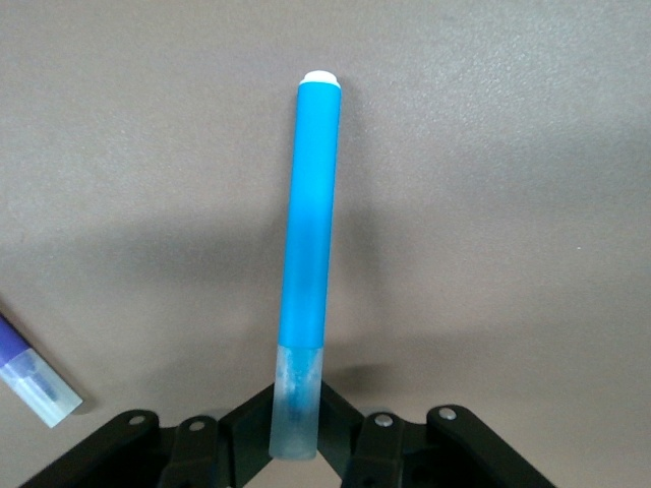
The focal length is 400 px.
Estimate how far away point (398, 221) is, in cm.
16.0
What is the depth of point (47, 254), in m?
0.17
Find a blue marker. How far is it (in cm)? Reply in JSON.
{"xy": [297, 388], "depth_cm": 12.8}
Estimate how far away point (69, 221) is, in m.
0.17
